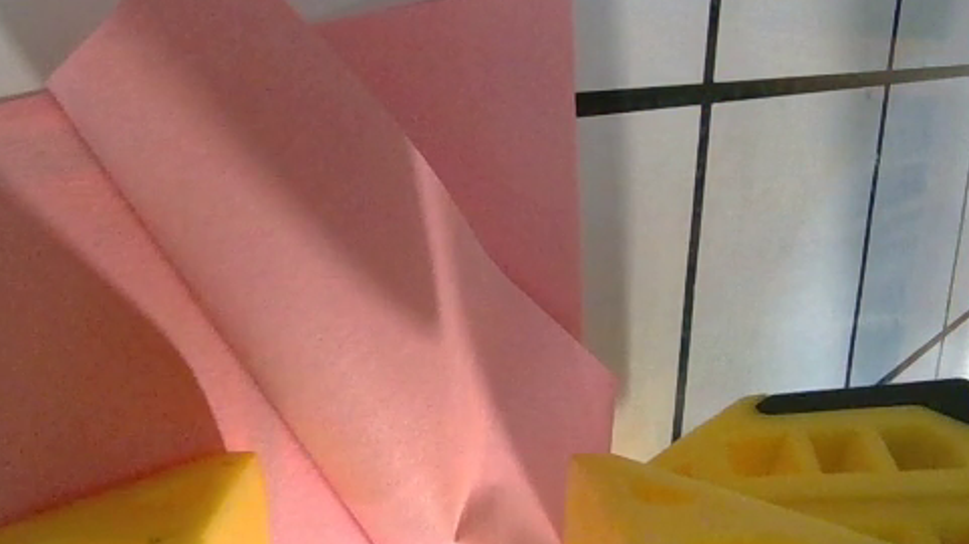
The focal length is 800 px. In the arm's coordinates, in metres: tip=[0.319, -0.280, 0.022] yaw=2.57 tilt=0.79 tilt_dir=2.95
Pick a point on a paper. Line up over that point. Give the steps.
Paper: pixel (262, 277)
Going straight down, the gripper lands at: (359, 460)
Error right in the picture ≈ -0.012 m
Error up in the picture ≈ 0.027 m
Picture right, in the arm's axes = (cos(yaw), sin(yaw)) = (cos(2.57), sin(2.57)) = (-0.841, 0.541)
Picture up, in the arm's axes = (-sin(yaw), cos(yaw)) = (-0.541, -0.841)
Move = error right × picture right + error up × picture up = -0.012 × (-0.841, 0.541) + 0.027 × (-0.541, -0.841) = (-0.005, -0.029) m
Goal = tip + move = (0.319, -0.280) + (-0.005, -0.029) = (0.314, -0.309) m
Length of the move = √((-0.005)² + (-0.029)²) = 0.029 m
Lined up before moving (within 0.02 m)? 0.029 ≥ 0.02, so no
